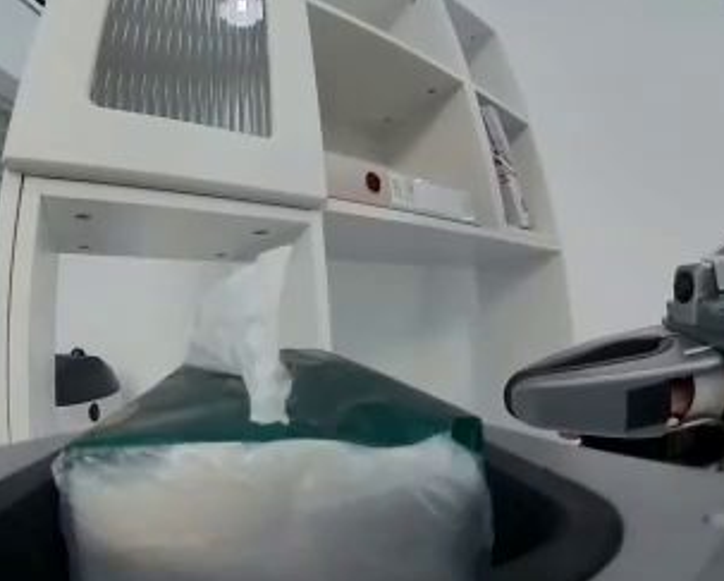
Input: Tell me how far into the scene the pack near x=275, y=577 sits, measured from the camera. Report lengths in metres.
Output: 0.06 metres
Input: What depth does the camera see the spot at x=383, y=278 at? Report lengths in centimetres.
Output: 108 centimetres
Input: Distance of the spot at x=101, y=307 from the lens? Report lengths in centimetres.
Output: 108 centimetres
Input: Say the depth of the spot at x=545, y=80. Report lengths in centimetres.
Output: 86 centimetres
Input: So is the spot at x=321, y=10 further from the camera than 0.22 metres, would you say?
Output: yes
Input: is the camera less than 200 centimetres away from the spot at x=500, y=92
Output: yes
